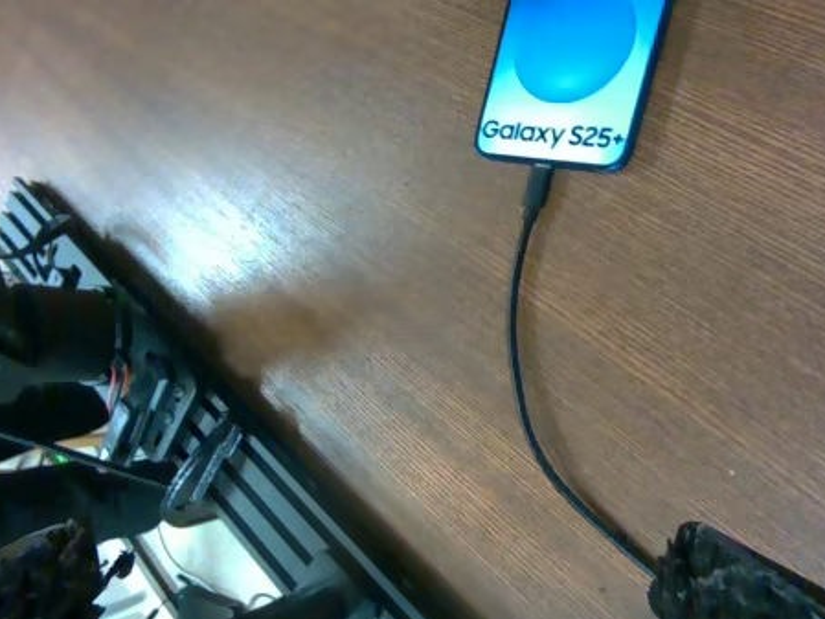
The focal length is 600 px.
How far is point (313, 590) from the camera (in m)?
0.304
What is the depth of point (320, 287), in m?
0.352
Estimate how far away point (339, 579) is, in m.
0.305
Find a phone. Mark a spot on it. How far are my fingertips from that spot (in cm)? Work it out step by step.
Where the fingertips would meet: pixel (387, 547), depth ≈ 9.5 cm
Phone: pixel (579, 45), depth ≈ 26.6 cm
Ahead = object depth - fingertip depth = 26.6 - 9.5 = 17.1 cm
Right of the fingertips ≈ 8.6 cm
Down from the fingertips ≈ -16.2 cm
Straight-line distance = sqrt(ahead^2 + right^2 + down^2) = sqrt(17.1^2 + 8.6^2 + (-16.2)^2) = 25.1 cm
